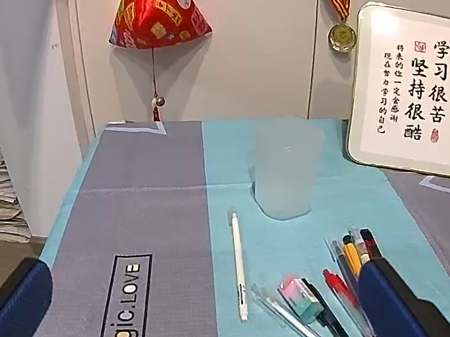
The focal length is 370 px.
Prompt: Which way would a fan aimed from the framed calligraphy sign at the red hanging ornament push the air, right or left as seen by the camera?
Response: Left.

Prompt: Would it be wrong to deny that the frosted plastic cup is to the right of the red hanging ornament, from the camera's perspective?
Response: Yes.

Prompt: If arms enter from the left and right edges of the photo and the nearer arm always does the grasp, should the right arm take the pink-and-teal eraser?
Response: Yes.

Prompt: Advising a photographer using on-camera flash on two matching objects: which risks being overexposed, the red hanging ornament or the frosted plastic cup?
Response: The frosted plastic cup.

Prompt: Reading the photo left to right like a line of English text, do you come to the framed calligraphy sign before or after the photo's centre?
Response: After.

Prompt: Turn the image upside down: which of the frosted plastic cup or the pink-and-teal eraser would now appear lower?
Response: The frosted plastic cup.

